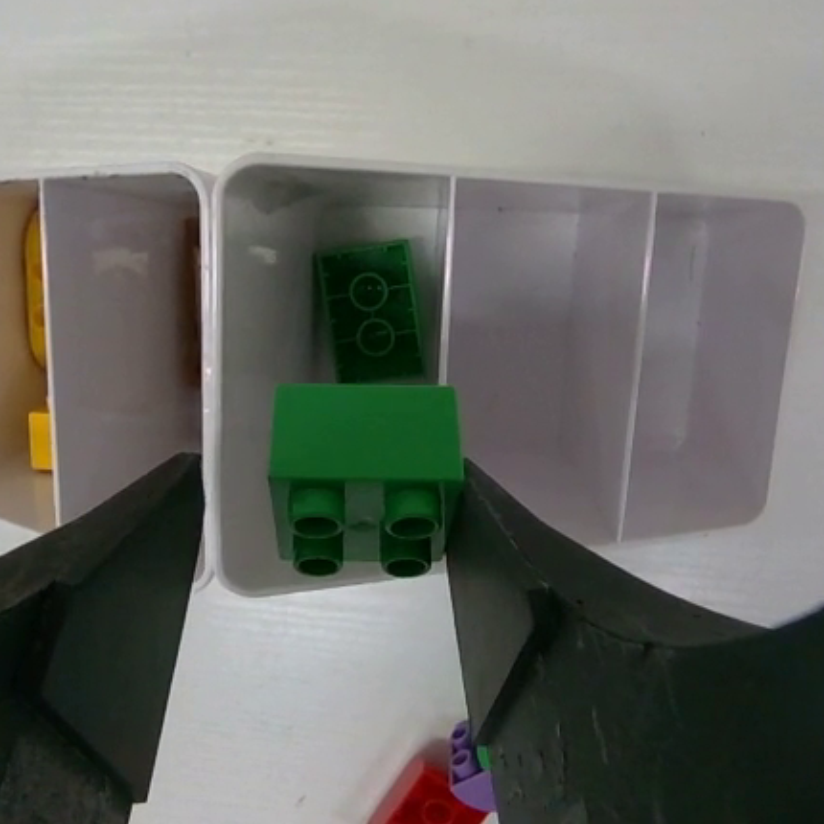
Suppose the green lego at pixel x=366, y=458 and the red lego at pixel x=418, y=813 were shifted, keeping their distances from the camera, so it looked straight through both. Which would be in front, the green lego at pixel x=366, y=458 or the red lego at pixel x=418, y=813?
The green lego.
Suppose someone stood far beyond both objects, looking straight back toward the camera. Which would be farther from them, the green lego at pixel x=366, y=458 or the red lego at pixel x=418, y=813?
The green lego.
